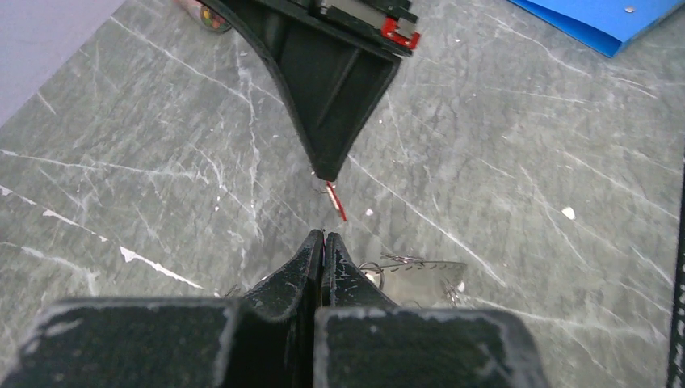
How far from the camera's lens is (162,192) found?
13.80 inches

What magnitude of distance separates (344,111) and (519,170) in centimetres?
19.0

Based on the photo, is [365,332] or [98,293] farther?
[98,293]

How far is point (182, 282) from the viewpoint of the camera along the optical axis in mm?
304

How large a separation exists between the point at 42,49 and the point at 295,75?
0.482 m

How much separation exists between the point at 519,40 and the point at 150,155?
0.413 m

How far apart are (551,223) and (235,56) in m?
0.384

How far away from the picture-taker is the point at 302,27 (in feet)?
0.538

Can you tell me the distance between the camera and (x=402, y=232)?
0.958ft

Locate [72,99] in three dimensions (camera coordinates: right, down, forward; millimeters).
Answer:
(-343, -123, 439)

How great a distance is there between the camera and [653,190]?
0.274 m

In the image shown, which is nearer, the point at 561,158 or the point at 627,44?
the point at 561,158

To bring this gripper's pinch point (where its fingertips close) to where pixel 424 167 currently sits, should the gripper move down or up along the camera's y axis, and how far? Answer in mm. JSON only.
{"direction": "up", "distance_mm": 43}

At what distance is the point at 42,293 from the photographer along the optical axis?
321 mm

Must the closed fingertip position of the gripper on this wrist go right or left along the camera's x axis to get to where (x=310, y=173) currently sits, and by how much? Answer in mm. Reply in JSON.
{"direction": "left", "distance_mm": 23}

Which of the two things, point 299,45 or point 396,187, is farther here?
point 396,187

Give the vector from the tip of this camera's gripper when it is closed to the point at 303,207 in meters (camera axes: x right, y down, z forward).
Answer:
(-0.029, -0.007, 0.169)

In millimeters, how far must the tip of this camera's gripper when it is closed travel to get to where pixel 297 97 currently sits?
77

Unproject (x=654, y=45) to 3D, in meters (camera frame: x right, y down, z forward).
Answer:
(0.304, -0.146, 0.336)

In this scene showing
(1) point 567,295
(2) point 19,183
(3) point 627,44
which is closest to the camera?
(1) point 567,295

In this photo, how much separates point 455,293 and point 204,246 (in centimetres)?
21.9

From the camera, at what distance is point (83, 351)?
0.031 metres

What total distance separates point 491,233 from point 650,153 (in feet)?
0.502

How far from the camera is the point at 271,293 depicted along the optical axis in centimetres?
8.2

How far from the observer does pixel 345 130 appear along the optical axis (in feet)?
0.644

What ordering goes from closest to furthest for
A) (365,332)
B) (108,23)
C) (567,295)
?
(365,332)
(567,295)
(108,23)

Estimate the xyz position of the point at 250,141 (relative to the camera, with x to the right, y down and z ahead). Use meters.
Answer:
(-0.094, -0.057, 0.363)
